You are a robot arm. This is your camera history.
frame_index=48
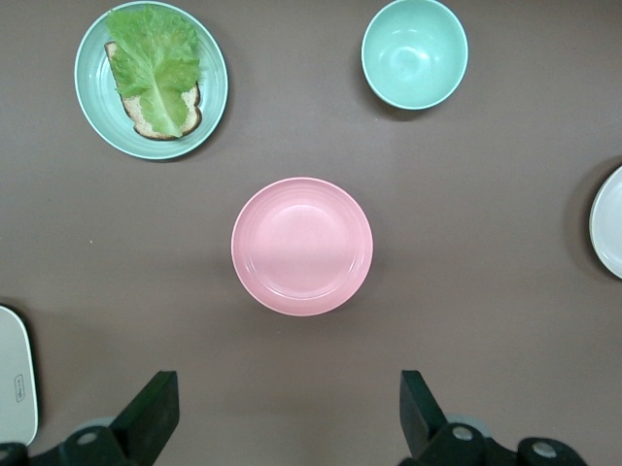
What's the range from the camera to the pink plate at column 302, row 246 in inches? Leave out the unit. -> 21.7
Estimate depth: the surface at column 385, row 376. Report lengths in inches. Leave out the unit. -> 23.0
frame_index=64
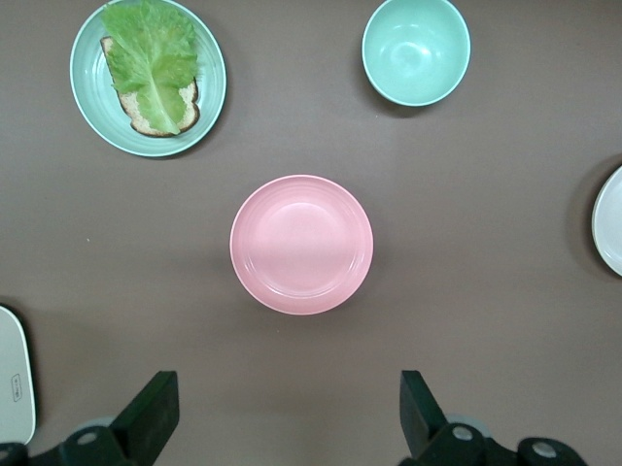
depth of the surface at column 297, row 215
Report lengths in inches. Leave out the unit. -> 21.3
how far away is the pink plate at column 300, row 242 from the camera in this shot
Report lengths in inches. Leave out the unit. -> 21.5
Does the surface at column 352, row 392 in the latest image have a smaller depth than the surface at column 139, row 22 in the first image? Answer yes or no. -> no
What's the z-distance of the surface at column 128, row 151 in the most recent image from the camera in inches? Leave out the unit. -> 19.9
